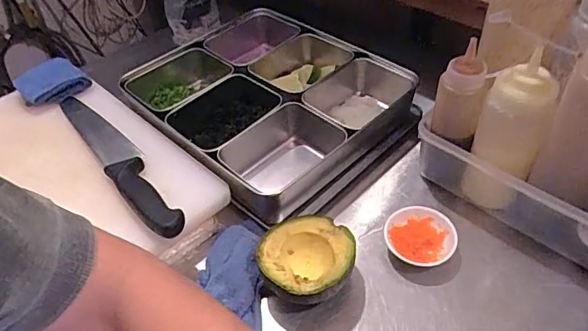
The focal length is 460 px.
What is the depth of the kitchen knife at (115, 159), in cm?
56.1
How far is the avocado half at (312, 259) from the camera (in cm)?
47.2
